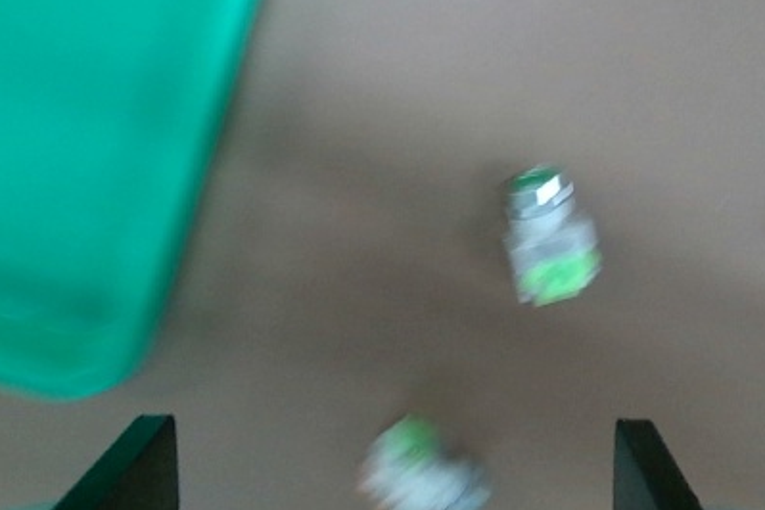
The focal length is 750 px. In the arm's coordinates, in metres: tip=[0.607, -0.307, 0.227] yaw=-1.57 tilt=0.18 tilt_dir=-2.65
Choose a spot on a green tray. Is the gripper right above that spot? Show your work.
Green tray: pixel (41, 0)
Spot straight below the gripper: (387, 162)
Gap right in the picture ~ -0.166 m
Gap up in the picture ~ 0.090 m
Picture right, in the arm's axes = (cos(yaw), sin(yaw)) = (cos(-1.57), sin(-1.57)) = (0.001, -1.000)
Picture up, in the arm's axes = (-sin(yaw), cos(yaw)) = (1.000, 0.001)
Move = gap right * picture right + gap up * picture up = -0.166 * (0.001, -1.000) + 0.090 * (1.000, 0.001) = (0.090, 0.166) m
Target = tip + move = (0.607, -0.307) + (0.090, 0.166) = (0.697, -0.141) m
Length of the move = sqrt(0.090**2 + 0.166**2) = 0.189 m
Lined up (within 0.02 m)? 0.189 >= 0.02, so no
